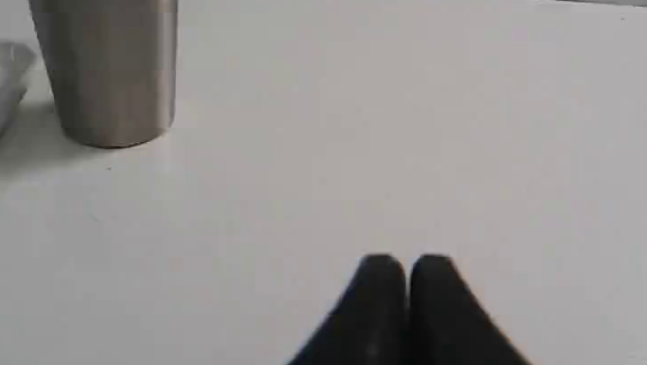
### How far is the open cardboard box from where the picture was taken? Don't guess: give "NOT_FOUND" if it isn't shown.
NOT_FOUND

### distance from camera to the steel cup? Don't guess: give "NOT_FOUND" if it isn't shown.
40.2 cm from the camera.

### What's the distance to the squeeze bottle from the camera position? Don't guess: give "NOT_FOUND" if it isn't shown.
NOT_FOUND

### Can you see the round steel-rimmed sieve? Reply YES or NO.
NO.

